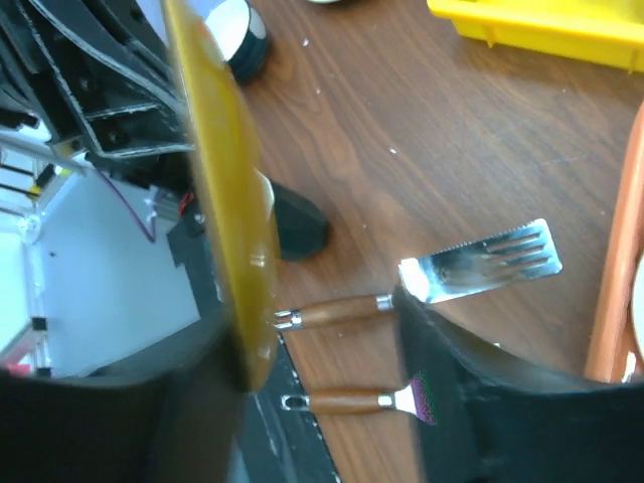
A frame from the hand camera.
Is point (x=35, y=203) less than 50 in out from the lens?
yes
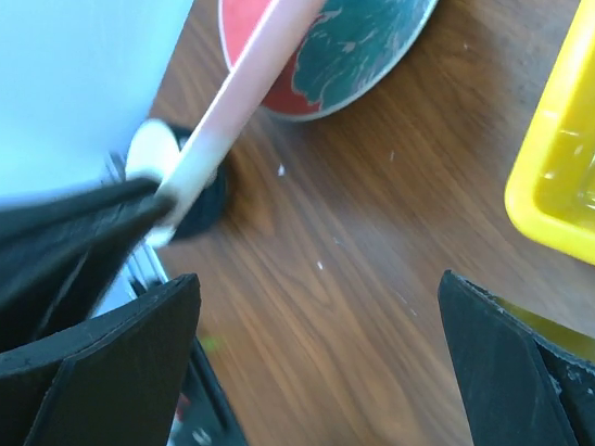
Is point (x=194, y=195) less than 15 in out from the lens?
yes
